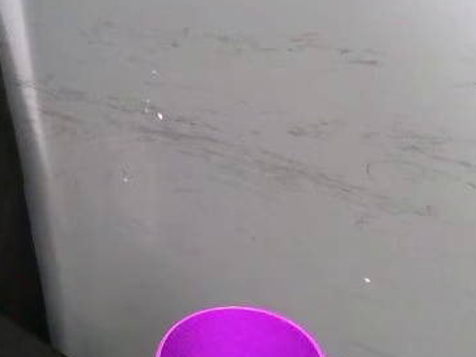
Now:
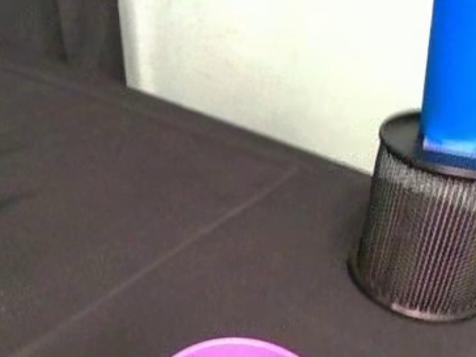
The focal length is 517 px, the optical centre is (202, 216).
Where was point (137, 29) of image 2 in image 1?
[50, 206]
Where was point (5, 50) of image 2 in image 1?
out of view
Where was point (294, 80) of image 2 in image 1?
[199, 275]
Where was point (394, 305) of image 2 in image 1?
out of view
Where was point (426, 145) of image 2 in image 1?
out of view
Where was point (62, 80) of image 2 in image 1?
out of view
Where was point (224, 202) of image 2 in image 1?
out of view
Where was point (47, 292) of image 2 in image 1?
out of view
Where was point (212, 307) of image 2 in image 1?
out of view
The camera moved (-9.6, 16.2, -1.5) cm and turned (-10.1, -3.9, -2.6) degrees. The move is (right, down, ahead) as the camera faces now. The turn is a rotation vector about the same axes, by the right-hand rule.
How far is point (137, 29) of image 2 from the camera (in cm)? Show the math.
Match in image 1: (50, 206)
Lens distortion: small
Without the rotation = (50, 206) rotated by (10.1, 3.9, 2.6) degrees = (88, 108)
Shift in y = 108 - 29 = 79 px
Pixels from centre = 108 - 216 = -108 px
Depth = (focal length * move down - pixels from centre * move ahead) / shift = (517 * 16.2 - (-108) * (-1.5)) / 79 = (8375.4 - 162) / 79 = 8213.4 / 79 = 104.0 cm
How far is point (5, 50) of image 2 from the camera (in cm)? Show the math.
Match in image 1: out of view, so can't triangulate
Depth: about 77.4 cm
